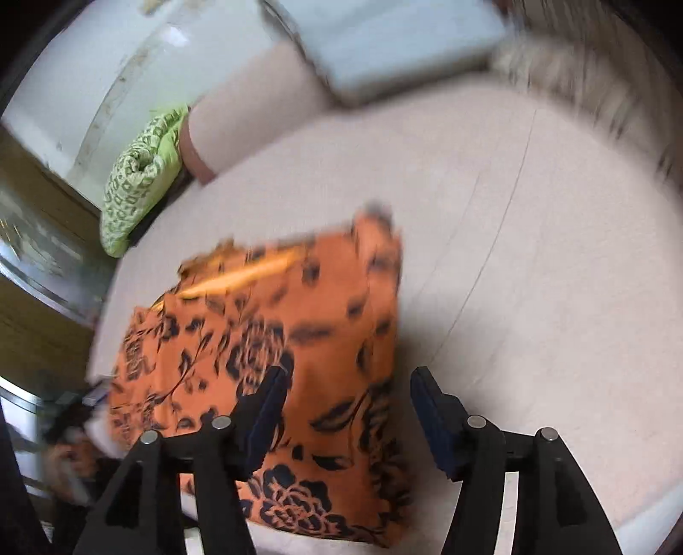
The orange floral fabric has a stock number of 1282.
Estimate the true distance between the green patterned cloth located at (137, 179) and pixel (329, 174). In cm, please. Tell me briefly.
My estimate is 52.6 centimetres.
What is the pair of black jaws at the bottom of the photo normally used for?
Gripping and picking things up
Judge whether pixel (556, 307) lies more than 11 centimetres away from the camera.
yep
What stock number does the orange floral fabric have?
The orange floral fabric's stock number is 1282.
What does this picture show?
A black gripper is positioned over an orange fabric item with dark flowers lying on a pale surface.
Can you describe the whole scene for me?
A black two-fingered gripper reaches over a pale, lightly creased surface where an orange cloth with a dark floral print is spread out. A green patterned item, a pale rounded cushion-like form and a light blue object sit toward the back. The view is tilted, and parts of it are blurry.
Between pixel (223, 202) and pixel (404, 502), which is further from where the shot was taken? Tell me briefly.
The farther one is pixel (223, 202).
